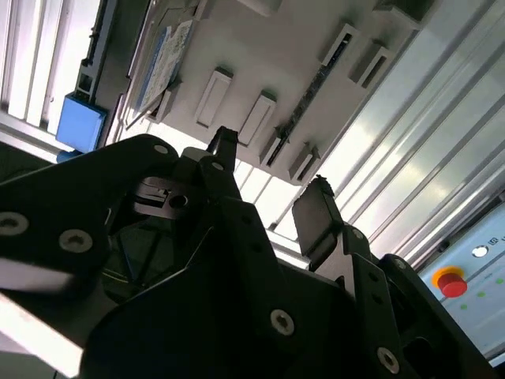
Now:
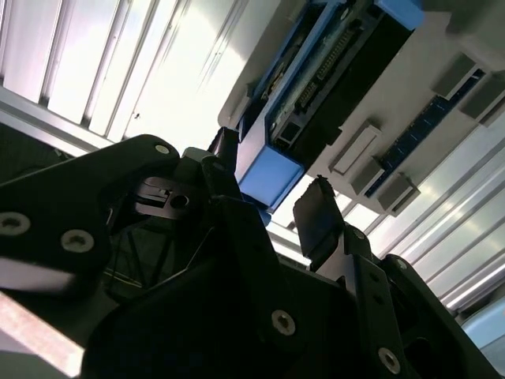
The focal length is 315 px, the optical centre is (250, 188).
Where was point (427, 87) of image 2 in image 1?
[314, 56]
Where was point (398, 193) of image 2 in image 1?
[300, 162]
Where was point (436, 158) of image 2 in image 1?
[338, 126]
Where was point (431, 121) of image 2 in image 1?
[315, 87]
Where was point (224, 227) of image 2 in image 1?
on the gripper
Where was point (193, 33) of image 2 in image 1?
[86, 16]
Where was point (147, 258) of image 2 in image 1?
[136, 255]
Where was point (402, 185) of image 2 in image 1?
[304, 154]
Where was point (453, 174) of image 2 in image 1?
[360, 142]
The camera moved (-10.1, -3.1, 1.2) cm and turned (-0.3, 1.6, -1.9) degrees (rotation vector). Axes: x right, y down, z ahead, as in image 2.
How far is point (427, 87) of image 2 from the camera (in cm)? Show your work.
In image 1: (314, 56)
Lens distortion: small
With the camera's turn undone = (314, 56) rotated by (0.3, -1.6, 1.9) degrees = (309, 57)
Shift in x = 309 - 427 = -118 px
Pixels from centre = 309 - 250 = 59 px
Depth = (focal length * move right - pixels from centre * move ahead) / shift = (315 * (-10.1) - 59 * 1.2) / (-118) = (-3181.5 - 70.8) / (-118) = -3252.3 / (-118) = 27.6 cm
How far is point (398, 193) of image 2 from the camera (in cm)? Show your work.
In image 1: (300, 162)
Lens distortion: small
With the camera's turn undone = (300, 162) rotated by (0.3, -1.6, 1.9) degrees = (292, 162)
Shift in x = 292 - 398 = -106 px
Pixels from centre = 292 - 250 = 42 px
Depth = (focal length * move right - pixels from centre * move ahead) / shift = (315 * (-10.1) - 42 * 1.2) / (-106) = (-3181.5 - 50.4) / (-106) = -3231.9 / (-106) = 30.5 cm
